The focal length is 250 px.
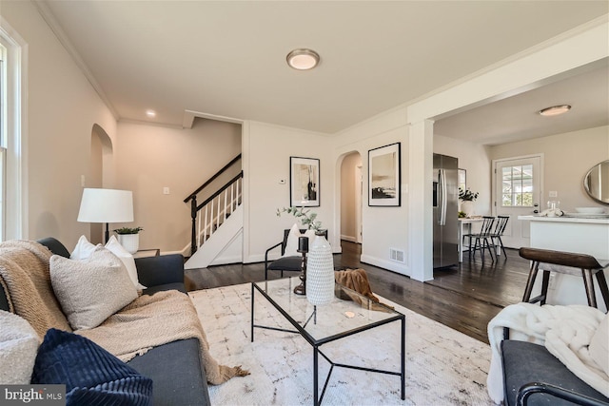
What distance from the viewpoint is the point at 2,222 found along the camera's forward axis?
150 cm

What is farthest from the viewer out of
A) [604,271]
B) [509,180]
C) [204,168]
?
[509,180]

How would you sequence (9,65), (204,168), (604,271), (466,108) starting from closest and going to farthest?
(9,65)
(604,271)
(466,108)
(204,168)

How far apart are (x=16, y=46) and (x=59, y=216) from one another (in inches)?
50.9

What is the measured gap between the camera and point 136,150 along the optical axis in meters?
4.39

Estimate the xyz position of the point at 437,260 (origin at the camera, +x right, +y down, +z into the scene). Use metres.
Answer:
(2.07, 0.89, 3.87)

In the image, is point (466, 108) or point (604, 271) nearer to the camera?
point (604, 271)

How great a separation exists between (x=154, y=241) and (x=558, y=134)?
820 cm

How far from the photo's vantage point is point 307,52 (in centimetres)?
231

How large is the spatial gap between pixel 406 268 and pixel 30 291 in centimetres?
368

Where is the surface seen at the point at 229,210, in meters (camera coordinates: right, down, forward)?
(-1.40, 0.14, 4.66)

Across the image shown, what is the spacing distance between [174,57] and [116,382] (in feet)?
9.03

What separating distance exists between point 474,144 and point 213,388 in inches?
266

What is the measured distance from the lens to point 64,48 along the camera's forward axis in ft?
7.13

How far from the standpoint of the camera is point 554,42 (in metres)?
2.11

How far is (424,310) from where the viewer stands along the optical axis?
2412 millimetres

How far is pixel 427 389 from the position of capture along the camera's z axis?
54.6 inches

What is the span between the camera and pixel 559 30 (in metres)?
2.02

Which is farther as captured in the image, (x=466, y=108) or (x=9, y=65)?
(x=466, y=108)

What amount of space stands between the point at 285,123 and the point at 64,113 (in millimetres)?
2910

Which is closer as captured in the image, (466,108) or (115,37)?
(115,37)

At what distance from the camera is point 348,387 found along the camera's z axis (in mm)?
1405

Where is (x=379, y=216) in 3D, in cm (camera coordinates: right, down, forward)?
(124, 22, 412)
